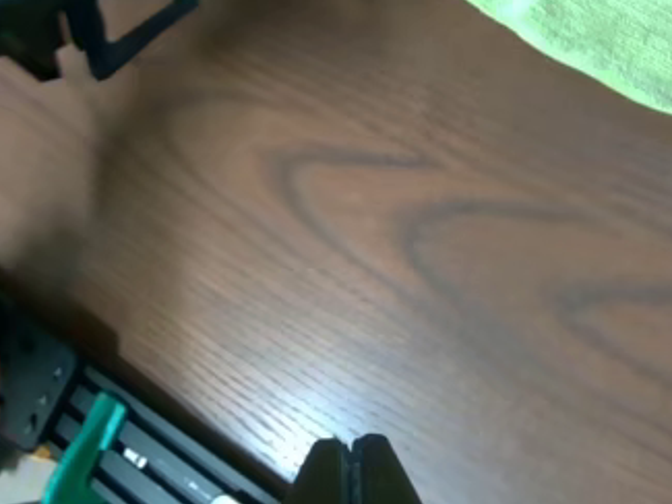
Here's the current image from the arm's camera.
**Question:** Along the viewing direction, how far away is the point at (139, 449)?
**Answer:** 0.402 metres

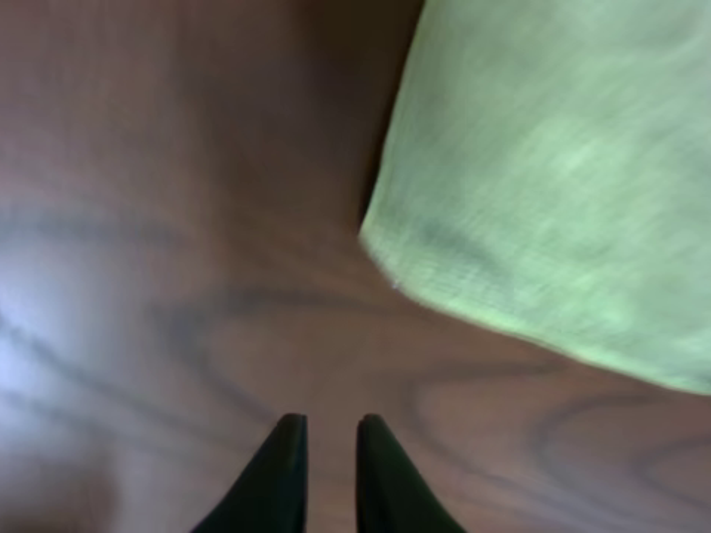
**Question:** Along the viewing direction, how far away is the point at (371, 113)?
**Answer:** 0.207 metres

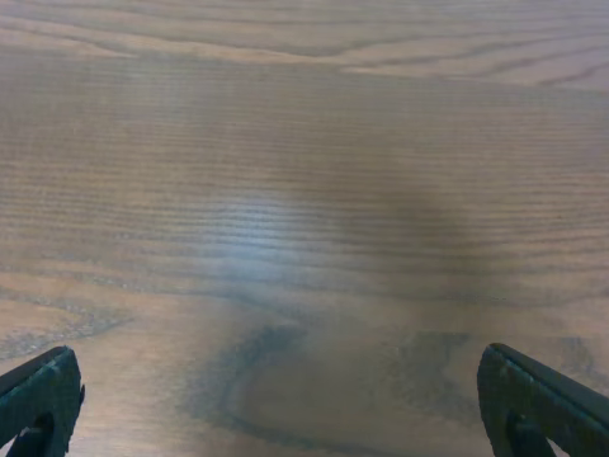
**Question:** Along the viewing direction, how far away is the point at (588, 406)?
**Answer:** 0.071 metres

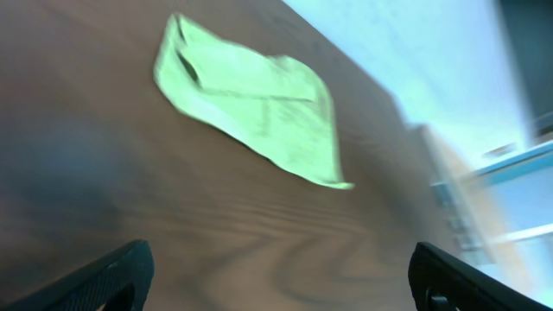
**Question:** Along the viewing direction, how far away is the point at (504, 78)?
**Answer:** 1.120 metres

